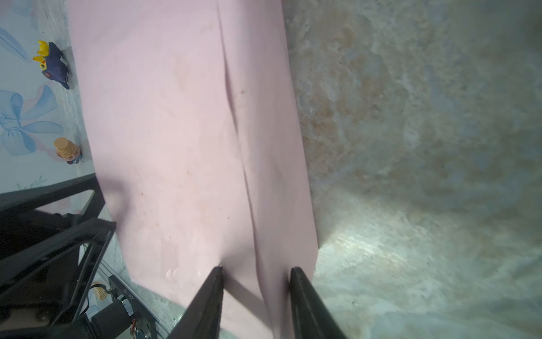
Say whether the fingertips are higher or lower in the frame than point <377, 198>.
In the frame, the fingertips appear lower than point <377, 198>.
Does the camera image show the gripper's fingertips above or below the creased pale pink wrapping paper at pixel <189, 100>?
In the camera image, the gripper's fingertips are below the creased pale pink wrapping paper at pixel <189, 100>.
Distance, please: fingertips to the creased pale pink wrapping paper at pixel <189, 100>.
The creased pale pink wrapping paper at pixel <189, 100> is 85 millimetres away.
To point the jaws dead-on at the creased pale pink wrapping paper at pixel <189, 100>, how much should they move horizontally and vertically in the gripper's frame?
To line the gripper up with the creased pale pink wrapping paper at pixel <189, 100> in its own frame, it should move 30 millimetres left and 76 millimetres up.
